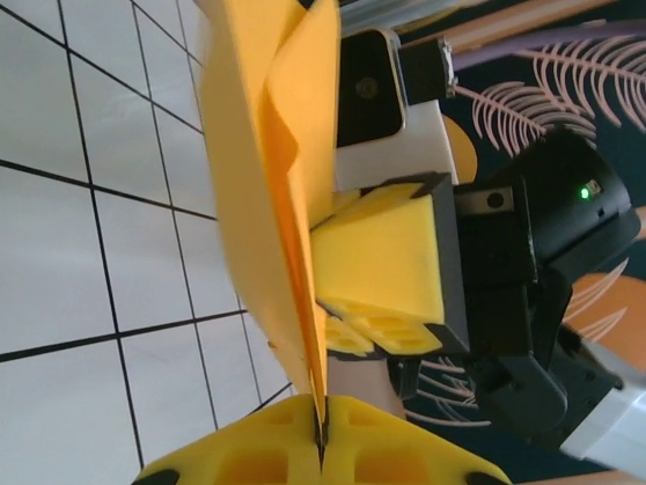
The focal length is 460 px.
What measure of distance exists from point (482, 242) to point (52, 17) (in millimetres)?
315

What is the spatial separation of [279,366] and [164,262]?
23.9cm

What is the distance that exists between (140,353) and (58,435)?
8.4 centimetres

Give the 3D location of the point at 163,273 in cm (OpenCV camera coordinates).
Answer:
(-12.6, 2.5, 35.9)

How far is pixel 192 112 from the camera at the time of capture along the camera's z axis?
0.492 metres

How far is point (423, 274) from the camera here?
0.119m

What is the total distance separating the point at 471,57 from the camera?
2.385 feet

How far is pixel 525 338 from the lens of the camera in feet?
0.530

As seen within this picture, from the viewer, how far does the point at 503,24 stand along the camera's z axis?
0.720 metres

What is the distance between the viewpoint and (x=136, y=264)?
0.326 meters

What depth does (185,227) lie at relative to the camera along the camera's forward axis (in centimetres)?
41.2

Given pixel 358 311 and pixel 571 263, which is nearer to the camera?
pixel 358 311

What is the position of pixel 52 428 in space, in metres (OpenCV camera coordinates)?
(-0.136, 0.093, 0.223)

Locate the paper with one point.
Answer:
[266,146]

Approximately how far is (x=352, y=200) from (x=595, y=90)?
2.264 feet

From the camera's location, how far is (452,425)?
68.2cm

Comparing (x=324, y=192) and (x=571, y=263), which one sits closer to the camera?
(x=324, y=192)

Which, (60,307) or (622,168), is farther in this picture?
(622,168)
